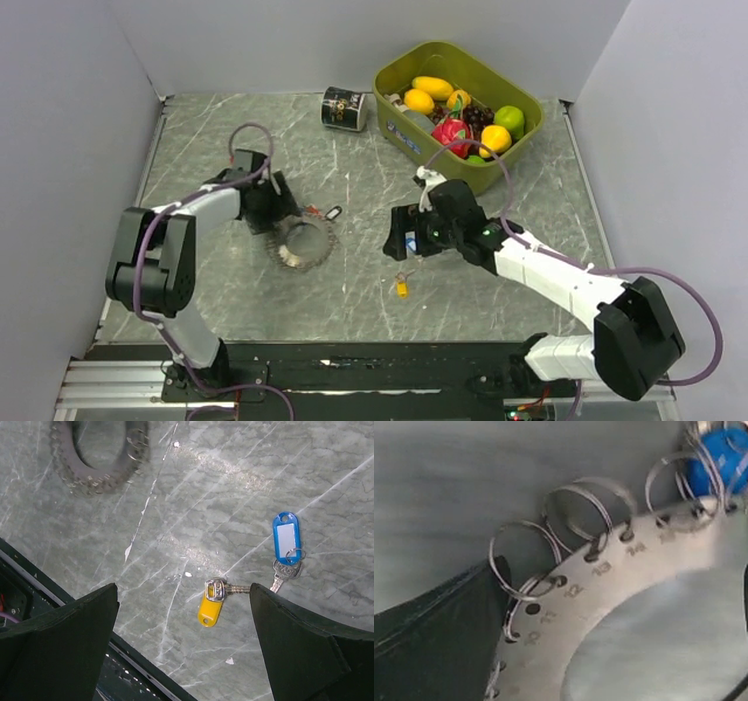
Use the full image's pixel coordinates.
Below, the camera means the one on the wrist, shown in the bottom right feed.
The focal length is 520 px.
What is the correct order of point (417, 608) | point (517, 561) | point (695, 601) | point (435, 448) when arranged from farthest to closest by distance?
1. point (695, 601)
2. point (517, 561)
3. point (435, 448)
4. point (417, 608)

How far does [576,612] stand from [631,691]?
0.05 m

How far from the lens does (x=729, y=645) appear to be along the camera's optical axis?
0.661 ft

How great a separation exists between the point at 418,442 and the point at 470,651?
0.170 feet

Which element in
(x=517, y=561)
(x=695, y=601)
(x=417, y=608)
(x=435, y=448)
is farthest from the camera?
(x=695, y=601)

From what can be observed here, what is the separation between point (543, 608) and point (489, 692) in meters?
0.03

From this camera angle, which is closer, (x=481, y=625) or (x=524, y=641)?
(x=481, y=625)

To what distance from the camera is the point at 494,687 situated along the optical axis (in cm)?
17.5

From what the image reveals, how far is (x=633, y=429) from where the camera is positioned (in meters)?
0.14

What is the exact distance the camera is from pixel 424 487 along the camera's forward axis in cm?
13.9

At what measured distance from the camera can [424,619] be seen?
0.343ft

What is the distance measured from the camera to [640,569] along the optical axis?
165 millimetres

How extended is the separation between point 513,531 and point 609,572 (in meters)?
0.03

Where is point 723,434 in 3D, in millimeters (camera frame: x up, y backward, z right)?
(36, -144, 47)

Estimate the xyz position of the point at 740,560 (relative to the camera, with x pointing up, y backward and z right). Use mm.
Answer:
(0, -174, 62)

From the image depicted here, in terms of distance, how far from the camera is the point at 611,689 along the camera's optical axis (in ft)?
0.65

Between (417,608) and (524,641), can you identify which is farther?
(524,641)

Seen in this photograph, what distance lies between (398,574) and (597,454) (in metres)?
0.06

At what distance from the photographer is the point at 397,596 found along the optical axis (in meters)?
0.15

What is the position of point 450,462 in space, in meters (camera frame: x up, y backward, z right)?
(0.025, -0.137, -0.028)

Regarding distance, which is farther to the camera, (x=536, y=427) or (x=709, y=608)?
(x=709, y=608)

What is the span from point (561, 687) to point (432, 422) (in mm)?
101

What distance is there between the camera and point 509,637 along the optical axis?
166 millimetres
